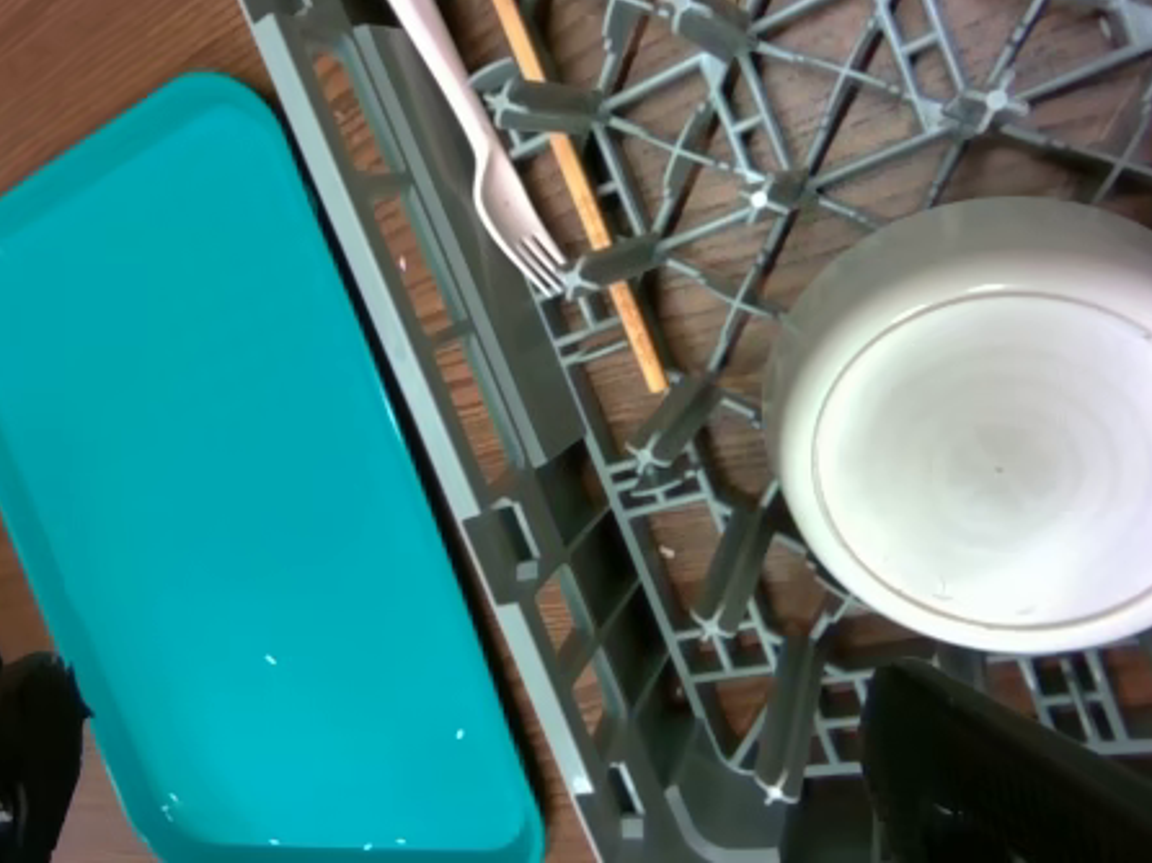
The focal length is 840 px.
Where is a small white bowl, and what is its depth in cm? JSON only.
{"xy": [1021, 409], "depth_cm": 18.6}
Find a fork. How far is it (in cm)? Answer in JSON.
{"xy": [510, 215], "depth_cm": 30.3}
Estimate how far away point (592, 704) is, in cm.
29.6
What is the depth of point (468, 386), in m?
0.289
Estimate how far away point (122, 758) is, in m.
0.529
